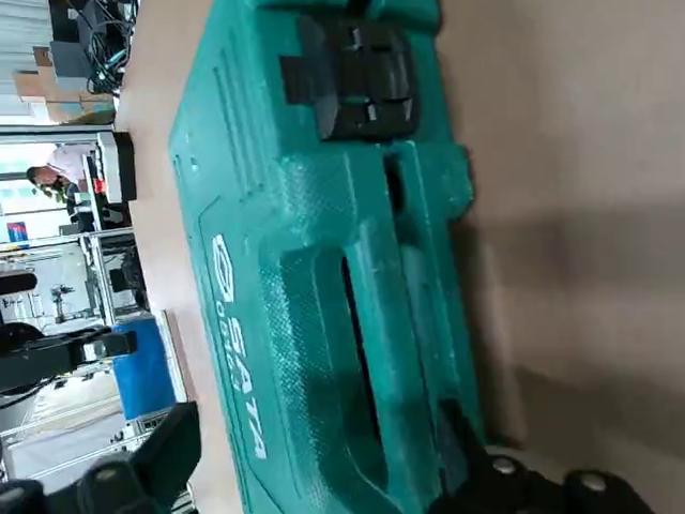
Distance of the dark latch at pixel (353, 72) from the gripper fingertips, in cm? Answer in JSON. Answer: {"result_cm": 12.4}
